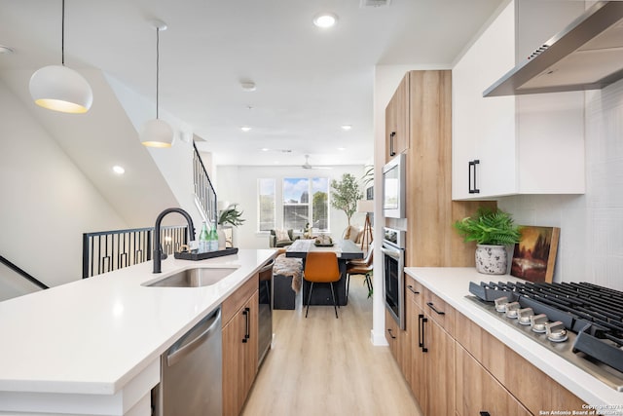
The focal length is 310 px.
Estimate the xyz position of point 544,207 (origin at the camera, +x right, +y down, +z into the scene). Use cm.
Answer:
(130, -1, 171)

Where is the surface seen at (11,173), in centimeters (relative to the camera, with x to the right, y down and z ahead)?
(-347, -39, 354)

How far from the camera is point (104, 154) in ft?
13.6

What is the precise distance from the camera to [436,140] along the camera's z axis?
2188mm

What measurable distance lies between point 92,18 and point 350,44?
1.97 meters

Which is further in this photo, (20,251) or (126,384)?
(20,251)

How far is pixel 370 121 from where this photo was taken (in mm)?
4887

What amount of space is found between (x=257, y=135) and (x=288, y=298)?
3.13 meters

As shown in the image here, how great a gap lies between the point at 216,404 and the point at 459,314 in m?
1.17

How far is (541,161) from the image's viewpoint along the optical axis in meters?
1.44

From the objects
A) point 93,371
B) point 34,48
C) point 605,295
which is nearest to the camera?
point 93,371

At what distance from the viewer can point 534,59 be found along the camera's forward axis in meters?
1.05

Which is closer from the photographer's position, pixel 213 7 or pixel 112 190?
pixel 213 7

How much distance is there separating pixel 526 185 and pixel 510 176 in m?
0.08

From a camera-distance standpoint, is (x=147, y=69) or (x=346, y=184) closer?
(x=147, y=69)

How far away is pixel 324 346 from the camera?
299 centimetres

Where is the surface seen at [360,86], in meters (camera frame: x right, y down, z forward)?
(0.57, -1.40, 3.53)

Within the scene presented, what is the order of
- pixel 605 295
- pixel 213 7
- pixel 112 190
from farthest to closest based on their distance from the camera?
1. pixel 112 190
2. pixel 213 7
3. pixel 605 295

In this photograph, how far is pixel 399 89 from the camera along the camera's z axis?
2.45 meters

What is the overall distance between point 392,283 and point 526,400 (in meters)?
1.62

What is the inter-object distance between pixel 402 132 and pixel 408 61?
102 cm

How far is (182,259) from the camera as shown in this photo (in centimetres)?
227

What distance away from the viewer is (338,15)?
221cm
